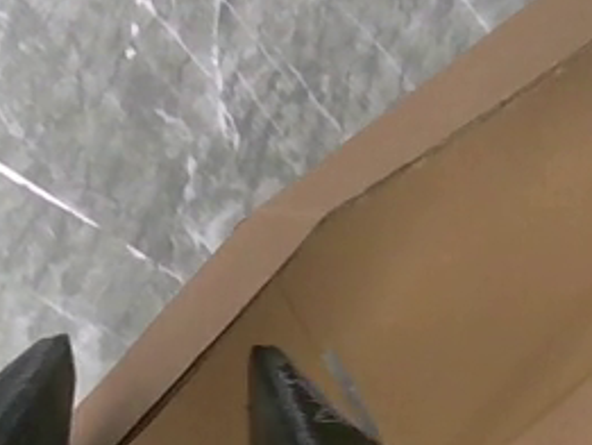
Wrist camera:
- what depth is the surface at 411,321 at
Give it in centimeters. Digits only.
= 25.1
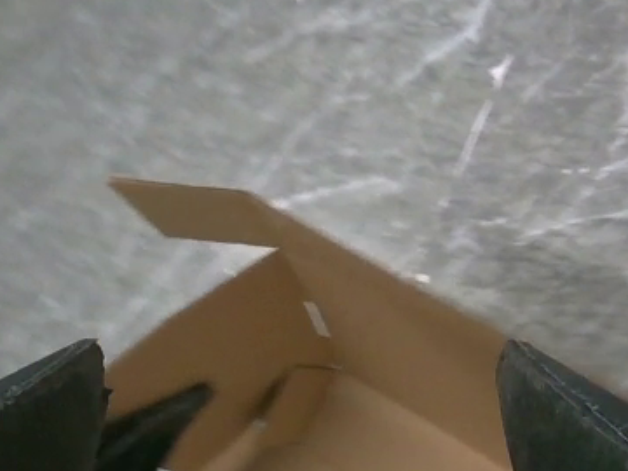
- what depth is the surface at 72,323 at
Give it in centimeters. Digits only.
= 53.5
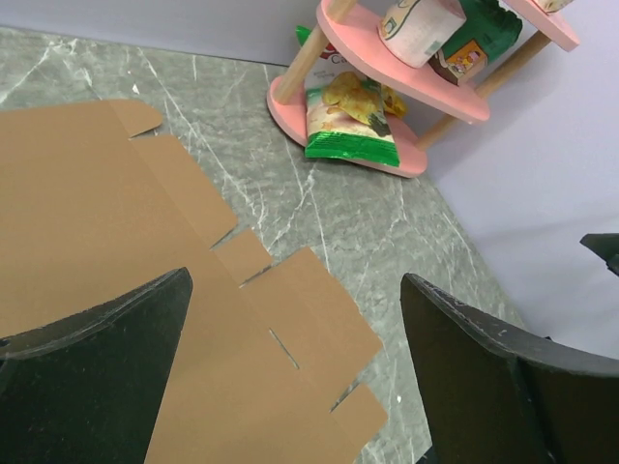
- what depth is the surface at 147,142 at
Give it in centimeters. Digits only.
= 50.0
